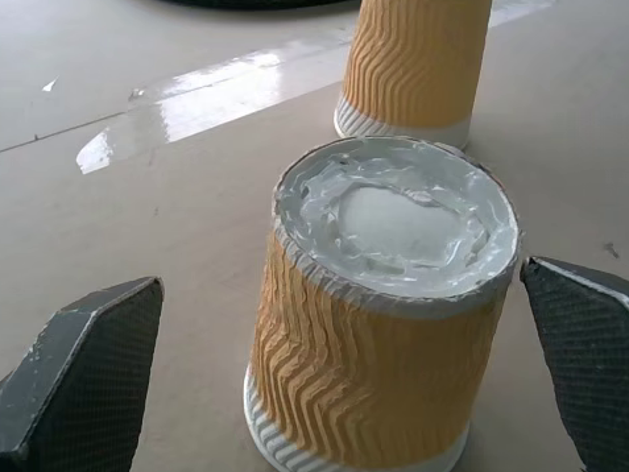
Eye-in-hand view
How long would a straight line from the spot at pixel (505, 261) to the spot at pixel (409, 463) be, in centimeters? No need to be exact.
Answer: ~6 centimeters
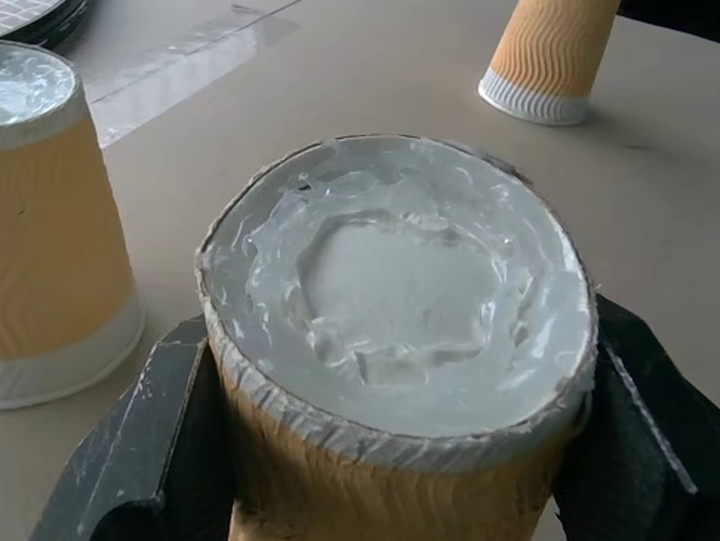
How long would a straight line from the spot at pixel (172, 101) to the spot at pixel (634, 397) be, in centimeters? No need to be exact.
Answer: ~30 centimeters
